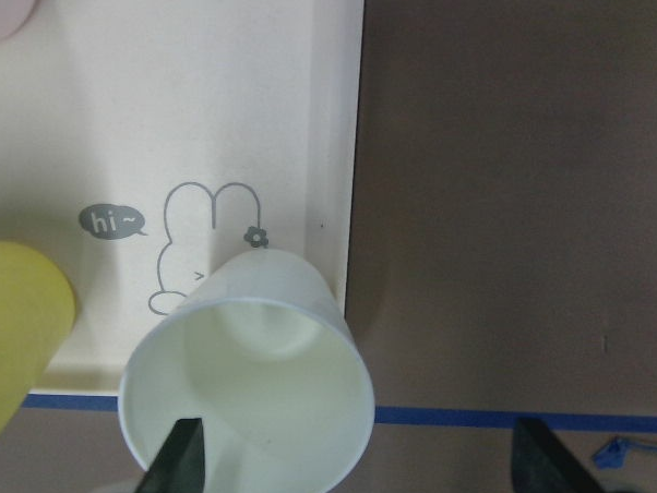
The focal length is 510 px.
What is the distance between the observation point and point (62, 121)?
0.21 meters

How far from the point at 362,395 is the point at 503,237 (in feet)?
0.36

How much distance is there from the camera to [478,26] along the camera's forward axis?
0.666ft

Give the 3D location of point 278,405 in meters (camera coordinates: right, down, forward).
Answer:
(-0.020, 0.065, 0.206)

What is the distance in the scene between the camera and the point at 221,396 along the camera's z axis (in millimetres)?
206

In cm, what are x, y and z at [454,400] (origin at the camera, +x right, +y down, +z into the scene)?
(6.3, 7.7, 25.2)

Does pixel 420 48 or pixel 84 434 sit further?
pixel 84 434

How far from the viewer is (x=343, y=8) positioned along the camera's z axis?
0.642ft

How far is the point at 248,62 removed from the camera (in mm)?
203

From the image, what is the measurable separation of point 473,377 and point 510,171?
3.99 inches

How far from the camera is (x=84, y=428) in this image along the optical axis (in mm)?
251

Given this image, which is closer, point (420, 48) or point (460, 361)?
point (420, 48)

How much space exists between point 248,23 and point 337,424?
15.5 centimetres

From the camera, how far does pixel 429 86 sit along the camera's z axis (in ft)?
0.69

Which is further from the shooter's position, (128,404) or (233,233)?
(233,233)

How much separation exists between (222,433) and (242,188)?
0.326 ft

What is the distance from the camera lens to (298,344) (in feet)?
0.79

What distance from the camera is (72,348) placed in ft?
0.78

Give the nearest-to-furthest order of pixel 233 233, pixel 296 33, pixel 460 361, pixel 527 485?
pixel 527 485, pixel 296 33, pixel 233 233, pixel 460 361

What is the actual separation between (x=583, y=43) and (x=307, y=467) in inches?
7.69

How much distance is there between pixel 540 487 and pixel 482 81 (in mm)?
153

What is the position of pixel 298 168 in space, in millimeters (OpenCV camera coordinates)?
(-13, -33, 215)

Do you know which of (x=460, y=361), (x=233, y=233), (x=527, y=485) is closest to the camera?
(x=527, y=485)
